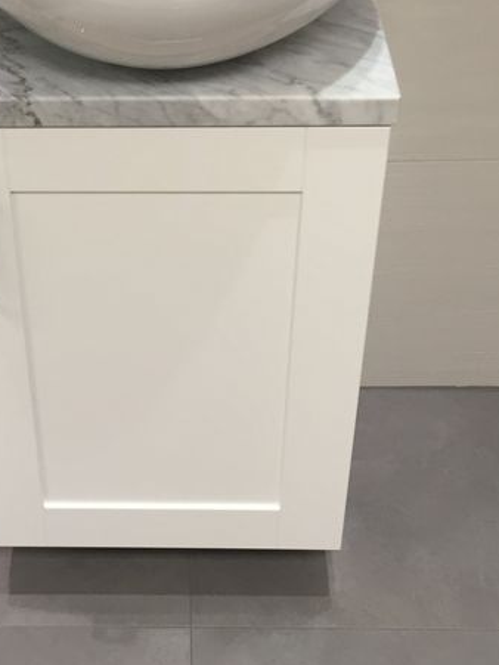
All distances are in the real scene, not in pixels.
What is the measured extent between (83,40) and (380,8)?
1.92 ft

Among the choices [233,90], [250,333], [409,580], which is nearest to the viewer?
[233,90]

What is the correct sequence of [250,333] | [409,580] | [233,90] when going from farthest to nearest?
1. [409,580]
2. [250,333]
3. [233,90]

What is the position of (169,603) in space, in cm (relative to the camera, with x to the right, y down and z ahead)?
(-11, 37, 176)

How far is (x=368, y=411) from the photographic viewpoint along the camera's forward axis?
2.02 meters

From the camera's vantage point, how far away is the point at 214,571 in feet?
5.89

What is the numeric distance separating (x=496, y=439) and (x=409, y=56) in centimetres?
65

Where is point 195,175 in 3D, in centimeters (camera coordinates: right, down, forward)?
(-5, -16, 123)

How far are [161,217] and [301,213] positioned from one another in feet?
0.47

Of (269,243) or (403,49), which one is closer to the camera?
(269,243)

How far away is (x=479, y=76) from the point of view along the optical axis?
5.46 ft

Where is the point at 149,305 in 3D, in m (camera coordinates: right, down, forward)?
(-0.11, -0.03, 1.36)

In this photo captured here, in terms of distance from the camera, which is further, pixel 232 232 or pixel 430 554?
pixel 430 554

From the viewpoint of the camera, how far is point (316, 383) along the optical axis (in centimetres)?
144

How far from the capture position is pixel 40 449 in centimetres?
151

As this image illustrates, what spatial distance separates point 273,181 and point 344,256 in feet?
0.43

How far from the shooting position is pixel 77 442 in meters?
1.50

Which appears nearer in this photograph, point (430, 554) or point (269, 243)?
point (269, 243)

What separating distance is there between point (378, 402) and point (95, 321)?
0.77 meters

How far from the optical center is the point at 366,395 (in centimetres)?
205

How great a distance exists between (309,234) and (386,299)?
2.14ft

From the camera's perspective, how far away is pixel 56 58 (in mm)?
1224

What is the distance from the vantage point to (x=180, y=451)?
4.99 feet
